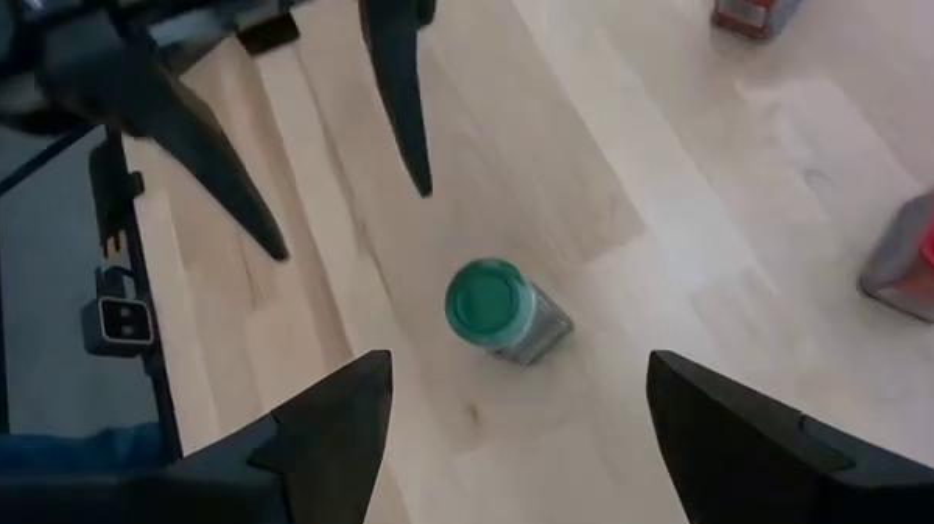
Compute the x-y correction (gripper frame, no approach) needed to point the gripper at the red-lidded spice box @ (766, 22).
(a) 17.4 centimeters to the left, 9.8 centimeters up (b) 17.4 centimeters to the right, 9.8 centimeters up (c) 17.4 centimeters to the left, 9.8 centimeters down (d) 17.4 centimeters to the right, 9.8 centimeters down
(b) 17.4 centimeters to the right, 9.8 centimeters up
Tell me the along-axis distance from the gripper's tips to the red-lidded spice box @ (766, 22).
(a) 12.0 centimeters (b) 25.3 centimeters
(b) 25.3 centimeters
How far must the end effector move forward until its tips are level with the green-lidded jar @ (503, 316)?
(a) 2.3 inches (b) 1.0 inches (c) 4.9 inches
(c) 4.9 inches
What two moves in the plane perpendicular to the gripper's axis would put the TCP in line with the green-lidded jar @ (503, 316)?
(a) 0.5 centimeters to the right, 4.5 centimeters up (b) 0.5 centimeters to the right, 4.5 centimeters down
(b) 0.5 centimeters to the right, 4.5 centimeters down
